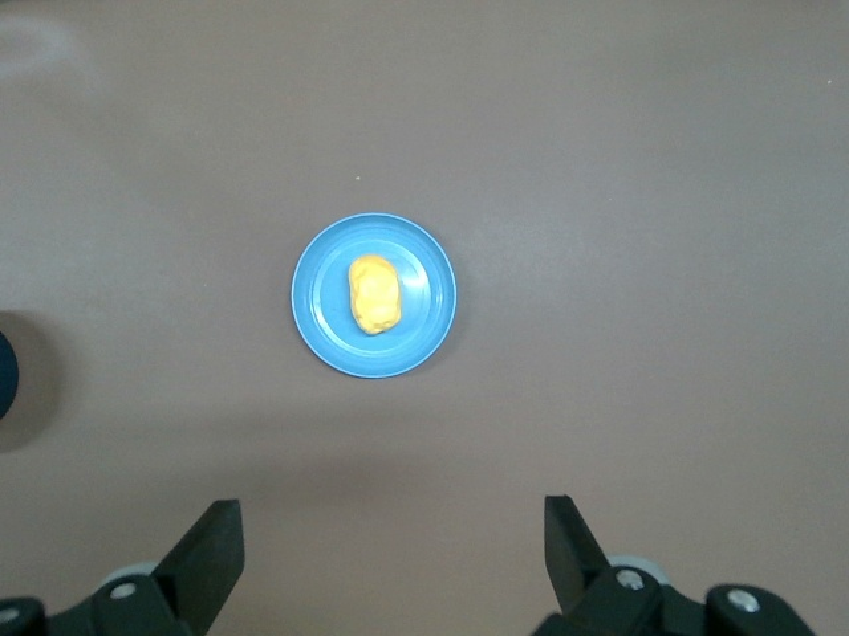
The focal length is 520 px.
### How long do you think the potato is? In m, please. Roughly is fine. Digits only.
0.09

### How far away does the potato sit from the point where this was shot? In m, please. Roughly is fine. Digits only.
0.59

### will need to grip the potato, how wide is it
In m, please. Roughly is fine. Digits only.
0.06

